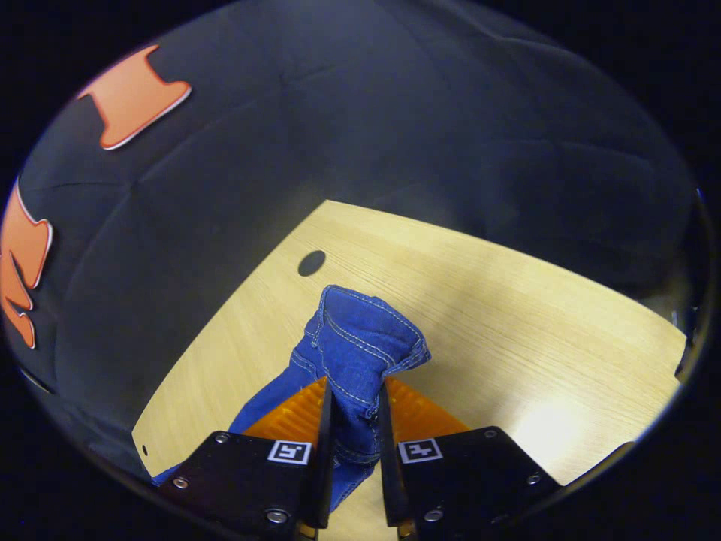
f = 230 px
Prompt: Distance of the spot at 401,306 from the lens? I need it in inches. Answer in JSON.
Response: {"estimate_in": 9.6}

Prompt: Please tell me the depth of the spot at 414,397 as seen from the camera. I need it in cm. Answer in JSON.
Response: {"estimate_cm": 10.5}

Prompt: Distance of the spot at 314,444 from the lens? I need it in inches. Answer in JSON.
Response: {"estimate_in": 2.5}

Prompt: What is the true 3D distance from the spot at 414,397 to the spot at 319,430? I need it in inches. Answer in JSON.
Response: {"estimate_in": 2.3}

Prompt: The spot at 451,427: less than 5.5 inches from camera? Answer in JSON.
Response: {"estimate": true}

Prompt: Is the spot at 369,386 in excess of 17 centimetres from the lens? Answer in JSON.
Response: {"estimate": false}

